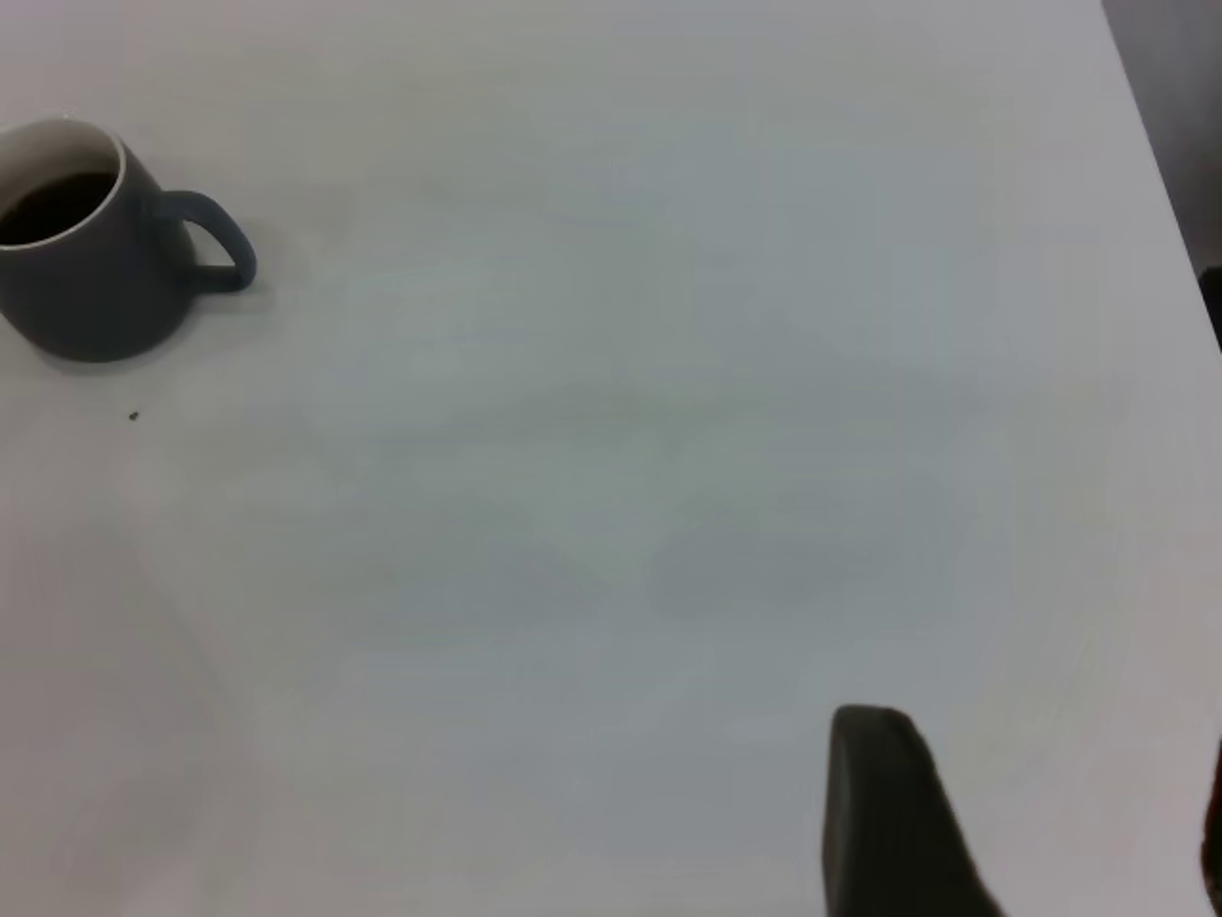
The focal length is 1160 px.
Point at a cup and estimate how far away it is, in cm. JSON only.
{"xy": [84, 268], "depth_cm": 52.7}
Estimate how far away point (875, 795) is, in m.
0.102
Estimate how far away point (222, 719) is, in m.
0.485
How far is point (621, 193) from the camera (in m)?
0.623
